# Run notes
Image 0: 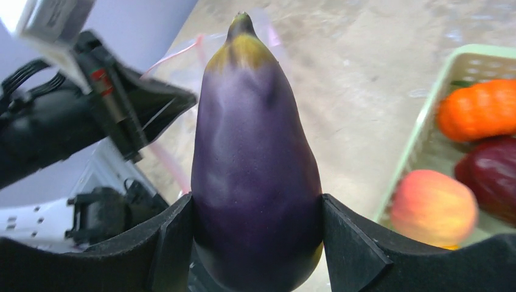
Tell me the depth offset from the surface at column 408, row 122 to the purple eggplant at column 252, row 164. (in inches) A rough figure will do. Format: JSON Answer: {"estimate_in": -9}
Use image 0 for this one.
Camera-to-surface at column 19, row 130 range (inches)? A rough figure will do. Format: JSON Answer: {"estimate_in": 7}
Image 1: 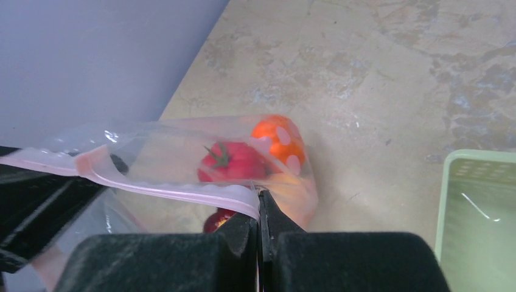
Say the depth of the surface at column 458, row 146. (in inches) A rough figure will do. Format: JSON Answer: {"estimate_in": 14}
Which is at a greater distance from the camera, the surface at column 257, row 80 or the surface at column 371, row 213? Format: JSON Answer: {"estimate": "surface at column 257, row 80"}
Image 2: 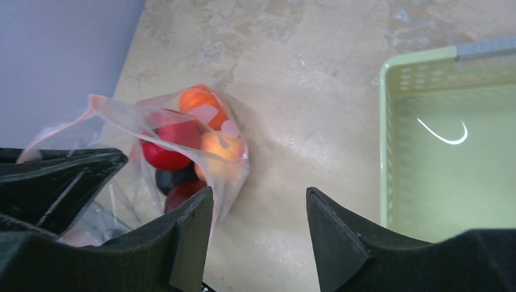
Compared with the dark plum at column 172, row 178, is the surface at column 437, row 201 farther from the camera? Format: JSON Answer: {"estimate": false}
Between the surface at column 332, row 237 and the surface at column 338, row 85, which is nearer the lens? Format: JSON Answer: {"estimate": "surface at column 332, row 237"}
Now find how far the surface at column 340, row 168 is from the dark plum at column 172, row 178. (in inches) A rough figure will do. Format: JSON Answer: {"estimate_in": 9}
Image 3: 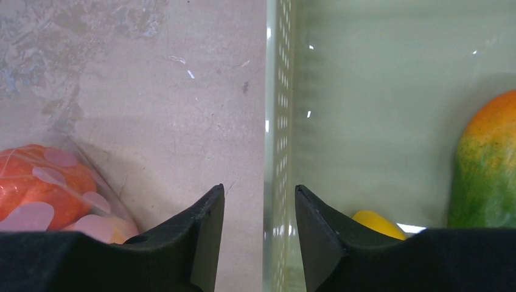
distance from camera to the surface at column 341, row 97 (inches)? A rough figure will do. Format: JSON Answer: {"estimate_in": 9}
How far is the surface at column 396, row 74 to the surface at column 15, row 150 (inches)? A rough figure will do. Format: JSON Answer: {"estimate_in": 12}
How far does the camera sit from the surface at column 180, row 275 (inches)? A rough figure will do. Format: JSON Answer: {"estimate_in": 3}
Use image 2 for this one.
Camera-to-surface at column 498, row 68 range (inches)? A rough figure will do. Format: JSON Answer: {"estimate_in": 10}
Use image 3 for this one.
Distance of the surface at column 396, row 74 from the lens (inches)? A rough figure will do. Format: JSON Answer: {"estimate_in": 8}
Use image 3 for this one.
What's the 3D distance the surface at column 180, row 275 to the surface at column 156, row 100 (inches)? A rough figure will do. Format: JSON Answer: {"estimate_in": 8}
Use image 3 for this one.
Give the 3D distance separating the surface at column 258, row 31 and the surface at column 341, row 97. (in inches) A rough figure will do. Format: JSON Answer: {"estimate_in": 4}
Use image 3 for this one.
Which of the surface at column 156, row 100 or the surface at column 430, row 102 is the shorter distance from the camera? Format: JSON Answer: {"estimate": "surface at column 430, row 102"}
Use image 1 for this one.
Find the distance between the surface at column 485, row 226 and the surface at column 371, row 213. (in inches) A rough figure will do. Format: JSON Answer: {"estimate_in": 5}
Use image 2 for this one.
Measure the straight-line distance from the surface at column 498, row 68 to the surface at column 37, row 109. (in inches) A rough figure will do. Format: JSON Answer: {"estimate_in": 28}
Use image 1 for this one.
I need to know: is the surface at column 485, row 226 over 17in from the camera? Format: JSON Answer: {"estimate": false}
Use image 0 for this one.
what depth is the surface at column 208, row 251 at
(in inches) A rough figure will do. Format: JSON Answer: {"estimate_in": 4}
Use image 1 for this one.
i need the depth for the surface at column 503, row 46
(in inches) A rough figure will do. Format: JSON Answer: {"estimate_in": 14}
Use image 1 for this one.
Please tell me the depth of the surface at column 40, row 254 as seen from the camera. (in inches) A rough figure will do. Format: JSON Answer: {"estimate_in": 6}
